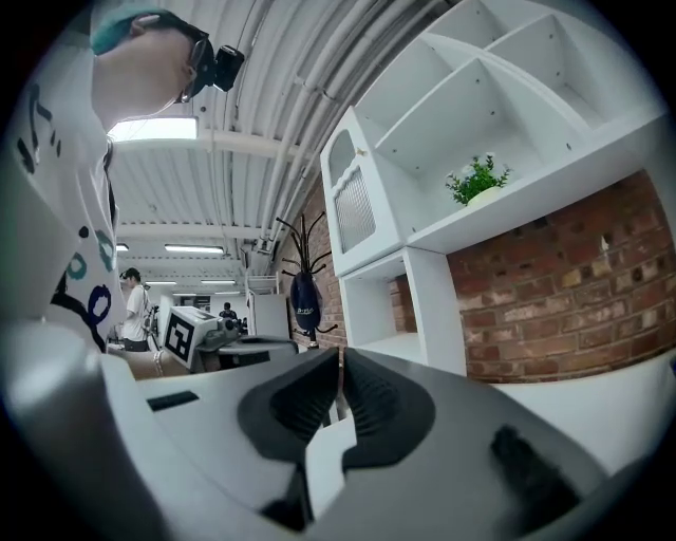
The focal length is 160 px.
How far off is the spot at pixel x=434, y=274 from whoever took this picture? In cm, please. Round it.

38cm.

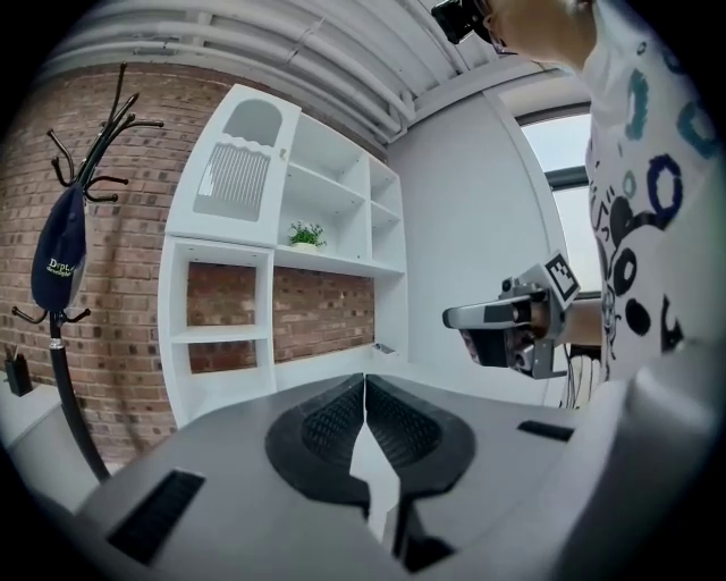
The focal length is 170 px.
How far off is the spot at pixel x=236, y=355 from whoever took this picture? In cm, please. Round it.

60cm.

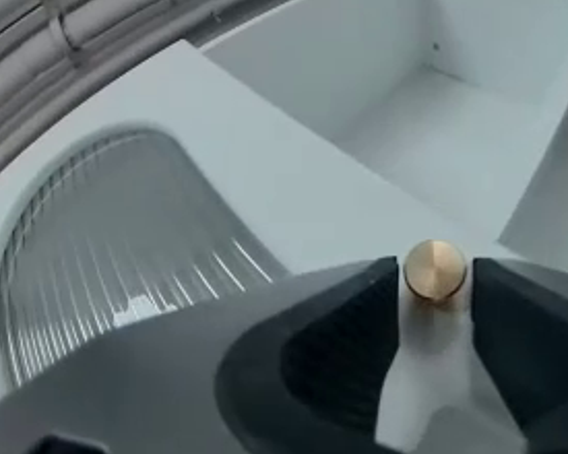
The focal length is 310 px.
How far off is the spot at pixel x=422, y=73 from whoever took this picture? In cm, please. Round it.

52cm.

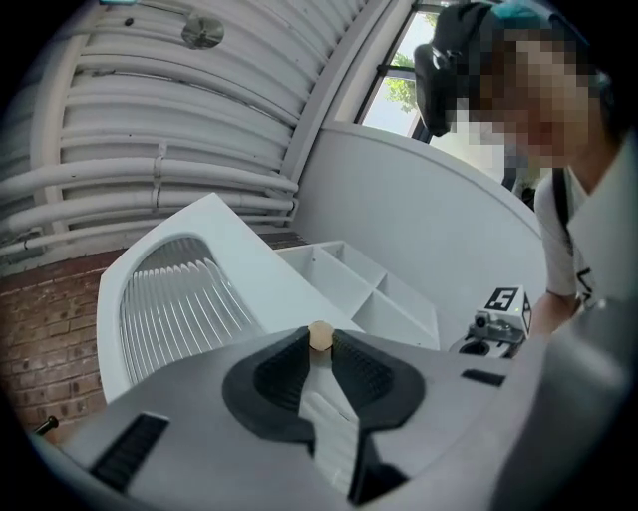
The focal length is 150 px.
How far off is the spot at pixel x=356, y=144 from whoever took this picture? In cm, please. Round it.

109cm.

